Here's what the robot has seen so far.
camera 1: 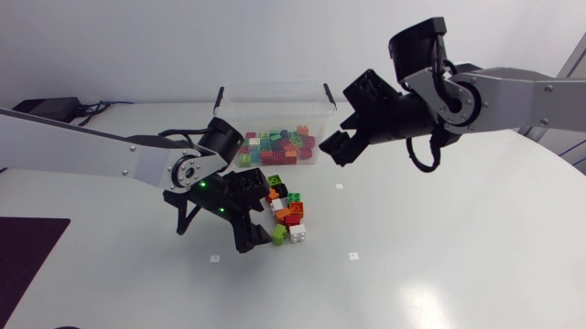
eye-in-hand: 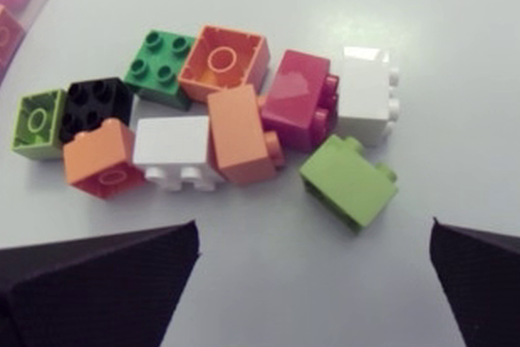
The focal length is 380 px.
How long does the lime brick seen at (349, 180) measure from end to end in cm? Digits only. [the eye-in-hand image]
3.2
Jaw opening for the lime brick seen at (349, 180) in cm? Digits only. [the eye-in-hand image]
2.2
